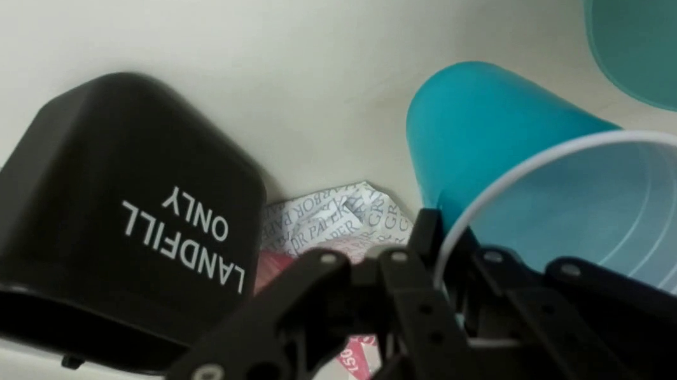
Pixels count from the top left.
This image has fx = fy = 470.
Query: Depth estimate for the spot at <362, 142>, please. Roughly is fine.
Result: 38 cm
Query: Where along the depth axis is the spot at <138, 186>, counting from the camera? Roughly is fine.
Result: 30 cm
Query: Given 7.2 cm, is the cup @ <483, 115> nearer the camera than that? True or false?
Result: false
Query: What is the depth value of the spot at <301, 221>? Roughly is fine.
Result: 44 cm
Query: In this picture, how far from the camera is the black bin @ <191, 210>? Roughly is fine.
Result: 33 cm
